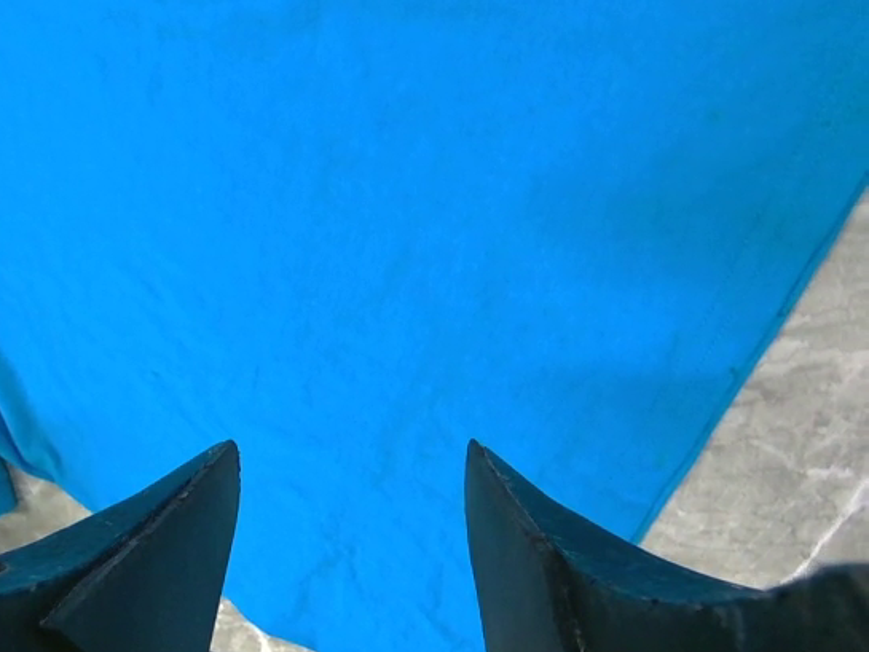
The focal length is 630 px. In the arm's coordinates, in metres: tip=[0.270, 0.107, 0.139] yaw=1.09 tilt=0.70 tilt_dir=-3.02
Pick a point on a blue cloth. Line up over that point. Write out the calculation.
Blue cloth: pixel (343, 238)
Where the gripper would land: (497, 336)
Offset right in the image ≈ -0.070 m
Offset up in the image ≈ 0.038 m
Image right, in the arm's axes = (cos(yaw), sin(yaw)) = (cos(1.09), sin(1.09)) = (0.462, 0.887)
Image up, in the arm's axes = (-sin(yaw), cos(yaw)) = (-0.887, 0.462)
Move = offset right × image right + offset up × image up = -0.070 × (0.462, 0.887) + 0.038 × (-0.887, 0.462) = (-0.066, -0.045) m
New position = tip + move = (0.270, 0.107) + (-0.066, -0.045) = (0.204, 0.062) m
Distance to move = √((-0.066)² + (-0.045)²) = 0.080 m
Lined up to begin with (within 0.02 m)? 0.080 ≥ 0.02, so no
